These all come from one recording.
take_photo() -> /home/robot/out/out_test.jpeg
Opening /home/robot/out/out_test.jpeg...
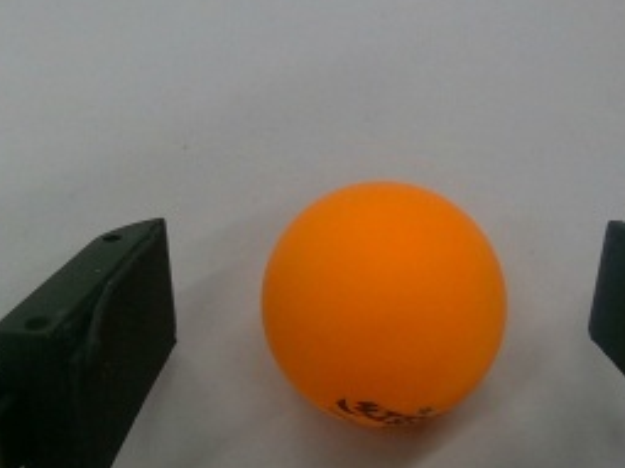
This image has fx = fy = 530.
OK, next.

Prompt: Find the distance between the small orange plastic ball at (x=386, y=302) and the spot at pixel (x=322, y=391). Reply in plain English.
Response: A string stretched from the small orange plastic ball at (x=386, y=302) to the spot at pixel (x=322, y=391) would measure 0.7 in.

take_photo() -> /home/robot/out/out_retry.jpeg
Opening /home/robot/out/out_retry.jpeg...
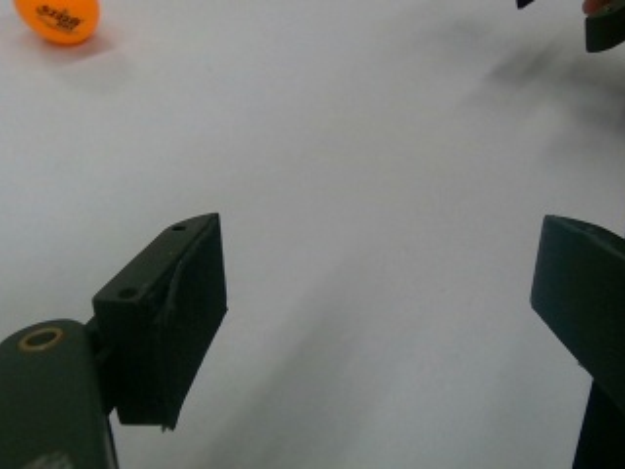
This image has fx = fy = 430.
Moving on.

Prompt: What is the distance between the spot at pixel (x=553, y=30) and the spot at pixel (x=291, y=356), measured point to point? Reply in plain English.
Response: As the crow flies, the spot at pixel (x=553, y=30) to the spot at pixel (x=291, y=356) is 15.4 in.

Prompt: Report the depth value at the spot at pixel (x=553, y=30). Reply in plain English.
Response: Measured from the camera, the spot at pixel (x=553, y=30) is 14.7 in away.

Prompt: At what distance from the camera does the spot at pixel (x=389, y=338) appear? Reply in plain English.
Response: The photo places the spot at pixel (x=389, y=338) at a depth of 6.5 in.

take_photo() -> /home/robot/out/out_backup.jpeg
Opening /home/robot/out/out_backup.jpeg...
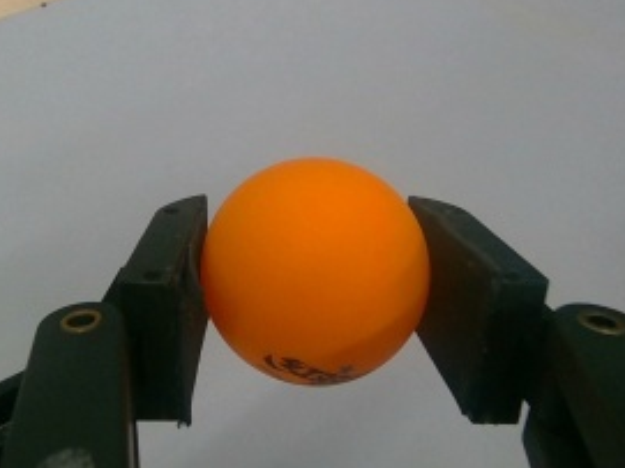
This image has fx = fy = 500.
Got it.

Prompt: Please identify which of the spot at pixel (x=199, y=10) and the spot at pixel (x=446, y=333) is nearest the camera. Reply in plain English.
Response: Out of the spot at pixel (x=199, y=10) and the spot at pixel (x=446, y=333), closest to the camera is the spot at pixel (x=446, y=333).

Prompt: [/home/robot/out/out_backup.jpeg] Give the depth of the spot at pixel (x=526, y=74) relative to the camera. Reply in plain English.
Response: The spot at pixel (x=526, y=74) has a depth from the camera of 12.5 in.

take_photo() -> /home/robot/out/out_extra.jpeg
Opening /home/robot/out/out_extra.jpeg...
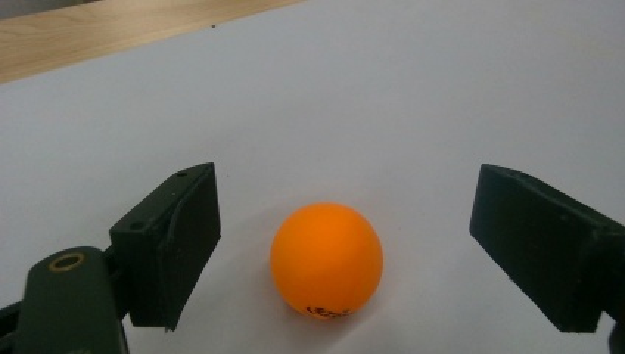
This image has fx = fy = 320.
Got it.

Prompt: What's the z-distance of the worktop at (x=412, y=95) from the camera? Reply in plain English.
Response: The camera sees the worktop at (x=412, y=95) at a depth of 8.0 in.

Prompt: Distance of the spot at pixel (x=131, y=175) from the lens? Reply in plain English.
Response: Measured from the camera, the spot at pixel (x=131, y=175) is 5.9 in away.

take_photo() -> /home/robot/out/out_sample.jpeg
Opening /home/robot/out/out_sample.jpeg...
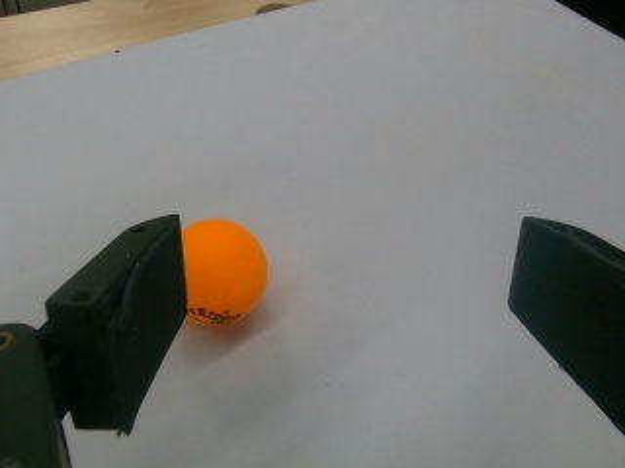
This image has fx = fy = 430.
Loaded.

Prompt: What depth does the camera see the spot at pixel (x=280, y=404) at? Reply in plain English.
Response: Measured from the camera, the spot at pixel (x=280, y=404) is 6.2 in away.

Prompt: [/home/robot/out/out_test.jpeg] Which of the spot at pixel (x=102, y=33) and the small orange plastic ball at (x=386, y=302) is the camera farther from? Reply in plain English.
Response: Of the spot at pixel (x=102, y=33) and the small orange plastic ball at (x=386, y=302), the one farther from the camera is the spot at pixel (x=102, y=33).

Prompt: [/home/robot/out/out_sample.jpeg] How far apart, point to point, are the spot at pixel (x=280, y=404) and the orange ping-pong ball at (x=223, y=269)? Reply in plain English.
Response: Measured point to point, the spot at pixel (x=280, y=404) and the orange ping-pong ball at (x=223, y=269) are 2.2 in apart.

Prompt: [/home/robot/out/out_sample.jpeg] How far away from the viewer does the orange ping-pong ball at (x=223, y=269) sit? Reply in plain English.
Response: From where the picture was taken, the orange ping-pong ball at (x=223, y=269) is about 5.9 in away.

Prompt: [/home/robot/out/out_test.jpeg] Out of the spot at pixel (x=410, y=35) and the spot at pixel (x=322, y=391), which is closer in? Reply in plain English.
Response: Between the spot at pixel (x=410, y=35) and the spot at pixel (x=322, y=391), the one more in the foreground is the spot at pixel (x=322, y=391).

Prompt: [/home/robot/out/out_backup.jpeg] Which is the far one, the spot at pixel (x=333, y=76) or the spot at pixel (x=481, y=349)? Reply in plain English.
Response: Of the spot at pixel (x=333, y=76) and the spot at pixel (x=481, y=349), the one farther from the camera is the spot at pixel (x=333, y=76).

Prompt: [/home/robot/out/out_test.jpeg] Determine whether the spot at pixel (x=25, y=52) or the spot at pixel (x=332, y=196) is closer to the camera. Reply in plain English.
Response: Between the spot at pixel (x=332, y=196) and the spot at pixel (x=25, y=52), the nearer to the camera turns out to be the spot at pixel (x=332, y=196).

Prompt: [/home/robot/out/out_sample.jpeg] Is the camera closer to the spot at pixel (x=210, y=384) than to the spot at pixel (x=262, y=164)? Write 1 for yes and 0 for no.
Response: 1

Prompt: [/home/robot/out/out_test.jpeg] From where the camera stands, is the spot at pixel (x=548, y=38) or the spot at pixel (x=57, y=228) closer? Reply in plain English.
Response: Between the spot at pixel (x=548, y=38) and the spot at pixel (x=57, y=228), the lens is nearest to the spot at pixel (x=57, y=228).

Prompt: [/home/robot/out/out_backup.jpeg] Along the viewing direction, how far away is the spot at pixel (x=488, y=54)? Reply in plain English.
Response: From the lens, the spot at pixel (x=488, y=54) is about 12.6 in away.

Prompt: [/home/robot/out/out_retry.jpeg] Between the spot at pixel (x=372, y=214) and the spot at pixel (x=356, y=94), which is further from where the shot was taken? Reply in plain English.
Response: Looking at the spot at pixel (x=356, y=94) and the spot at pixel (x=372, y=214), the one further back is the spot at pixel (x=356, y=94).

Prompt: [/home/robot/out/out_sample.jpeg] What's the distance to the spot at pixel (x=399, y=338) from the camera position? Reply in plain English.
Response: The spot at pixel (x=399, y=338) has a depth from the camera of 7.2 in.

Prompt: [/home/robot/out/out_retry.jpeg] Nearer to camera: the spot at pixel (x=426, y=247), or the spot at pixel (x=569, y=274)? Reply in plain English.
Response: Between the spot at pixel (x=569, y=274) and the spot at pixel (x=426, y=247), the nearer to the camera turns out to be the spot at pixel (x=569, y=274).

